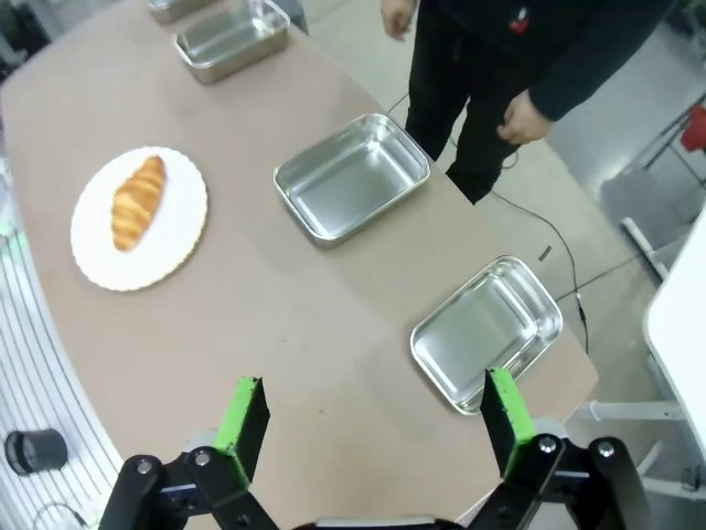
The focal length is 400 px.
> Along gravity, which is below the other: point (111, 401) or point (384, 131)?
point (111, 401)
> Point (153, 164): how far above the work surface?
3.0 centimetres
